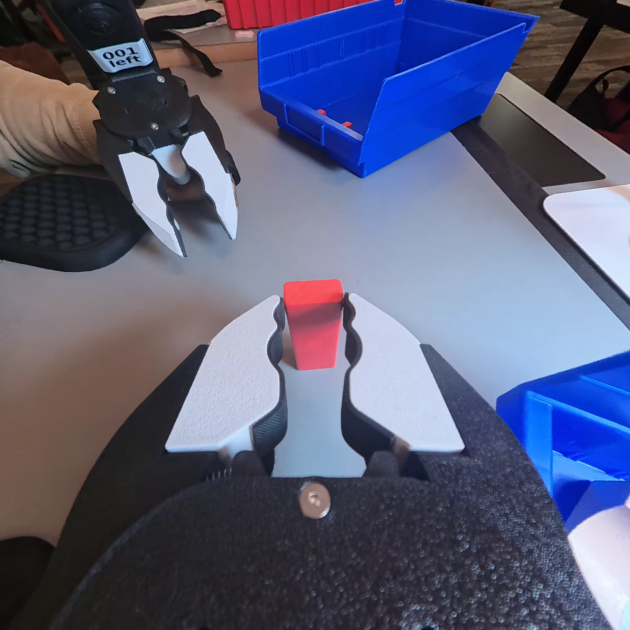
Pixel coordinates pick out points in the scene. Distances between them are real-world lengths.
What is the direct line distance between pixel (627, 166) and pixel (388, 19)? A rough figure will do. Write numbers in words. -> Sixteen inches
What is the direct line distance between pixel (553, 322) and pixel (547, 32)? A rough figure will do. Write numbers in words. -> One hundred eighty-four inches
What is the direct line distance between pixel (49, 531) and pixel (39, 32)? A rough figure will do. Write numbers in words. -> Two hundred eight inches
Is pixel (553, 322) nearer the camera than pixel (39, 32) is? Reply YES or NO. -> YES
